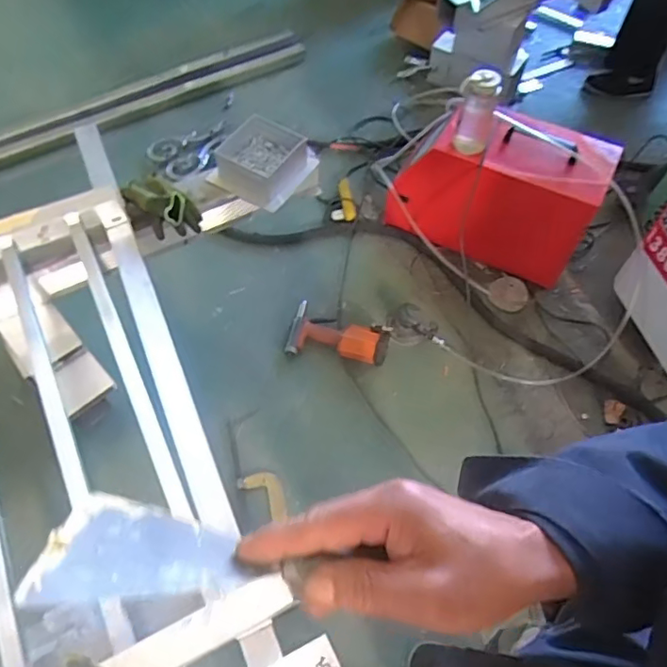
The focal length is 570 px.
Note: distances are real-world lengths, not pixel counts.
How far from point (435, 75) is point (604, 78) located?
0.668 meters

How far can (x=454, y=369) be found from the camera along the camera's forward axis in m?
1.506

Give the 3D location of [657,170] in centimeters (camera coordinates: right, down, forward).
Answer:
(106.9, -53.7, 187.6)

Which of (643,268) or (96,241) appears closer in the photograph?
(96,241)

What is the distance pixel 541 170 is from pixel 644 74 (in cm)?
114.8

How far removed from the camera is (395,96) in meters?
2.233

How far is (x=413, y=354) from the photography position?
5.033 ft

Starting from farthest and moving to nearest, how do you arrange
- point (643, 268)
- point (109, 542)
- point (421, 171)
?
point (421, 171) > point (643, 268) > point (109, 542)

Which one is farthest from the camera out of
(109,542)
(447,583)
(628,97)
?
(628,97)

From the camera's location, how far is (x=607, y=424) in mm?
1424

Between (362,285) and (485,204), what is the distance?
44.4 centimetres

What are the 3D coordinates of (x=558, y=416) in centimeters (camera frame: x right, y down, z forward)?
(57.6, 21.4, 145.7)

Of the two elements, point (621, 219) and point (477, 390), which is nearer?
point (477, 390)

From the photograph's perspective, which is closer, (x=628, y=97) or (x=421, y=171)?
(x=421, y=171)

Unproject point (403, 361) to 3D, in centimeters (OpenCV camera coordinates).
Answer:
(18.8, 7.4, 151.8)

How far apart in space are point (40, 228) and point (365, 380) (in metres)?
0.824

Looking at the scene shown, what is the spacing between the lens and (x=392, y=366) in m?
1.507

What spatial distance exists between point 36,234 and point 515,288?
3.995ft

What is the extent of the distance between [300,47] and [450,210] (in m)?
0.845

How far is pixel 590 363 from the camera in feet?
4.863

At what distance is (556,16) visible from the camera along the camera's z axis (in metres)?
2.406

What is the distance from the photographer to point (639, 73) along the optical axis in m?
2.216

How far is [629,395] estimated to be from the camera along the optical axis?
1.432 metres
